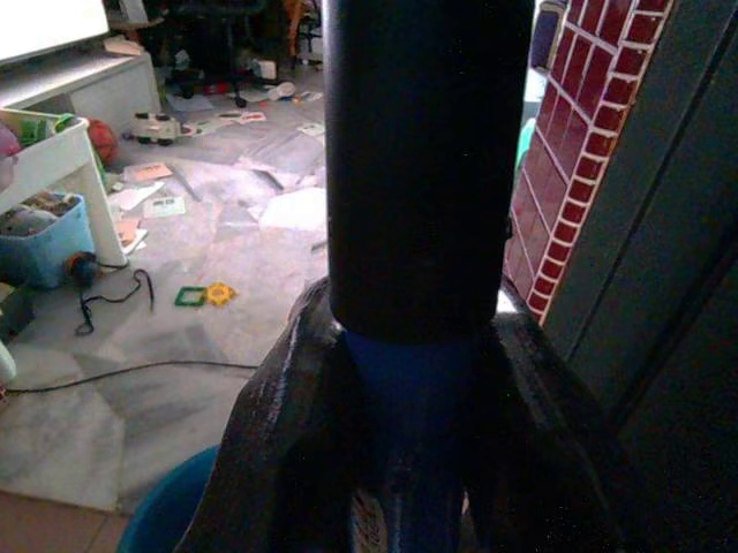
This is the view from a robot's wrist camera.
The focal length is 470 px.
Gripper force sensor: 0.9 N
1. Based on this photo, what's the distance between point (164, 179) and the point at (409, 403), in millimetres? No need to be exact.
1642 millimeters
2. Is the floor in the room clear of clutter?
No, papers and other items are scattered across it.
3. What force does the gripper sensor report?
0.9 N
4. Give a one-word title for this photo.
Clutter
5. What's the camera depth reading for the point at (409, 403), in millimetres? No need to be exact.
66 millimeters
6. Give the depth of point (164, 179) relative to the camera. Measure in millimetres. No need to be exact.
1529 millimeters
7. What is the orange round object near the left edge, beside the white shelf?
It looks like a ball.
